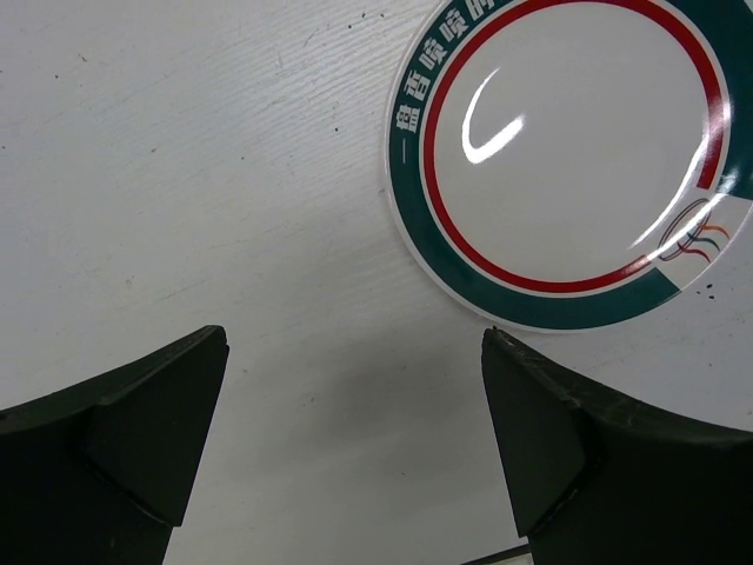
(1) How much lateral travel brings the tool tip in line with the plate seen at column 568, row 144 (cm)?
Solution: Right 10.4 cm.
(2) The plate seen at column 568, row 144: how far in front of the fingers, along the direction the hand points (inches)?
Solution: 4.6 in.
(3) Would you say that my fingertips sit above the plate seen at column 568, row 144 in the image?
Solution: No.
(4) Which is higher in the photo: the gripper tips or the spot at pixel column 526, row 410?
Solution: The gripper tips.
